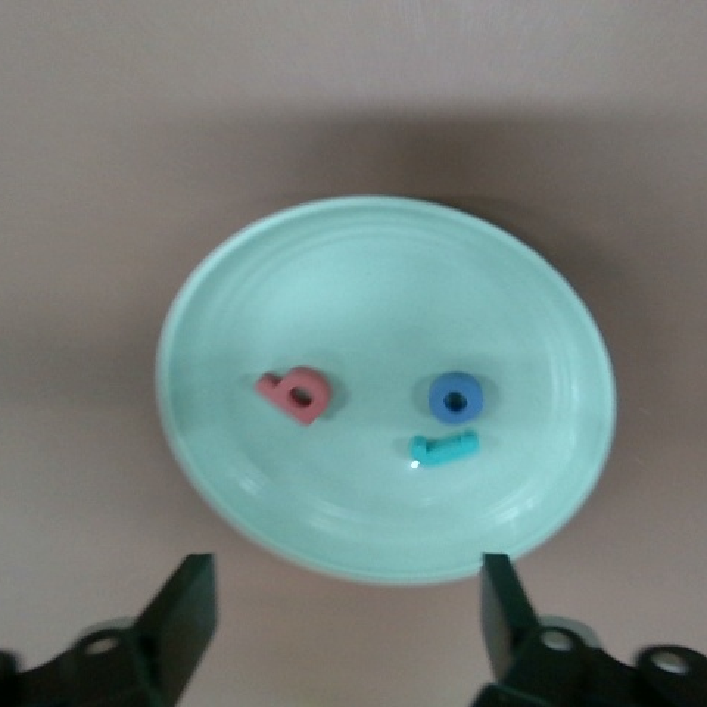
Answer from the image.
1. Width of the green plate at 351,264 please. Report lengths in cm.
Looks like 20 centimeters.
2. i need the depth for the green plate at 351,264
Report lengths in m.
It's 0.24 meters away.
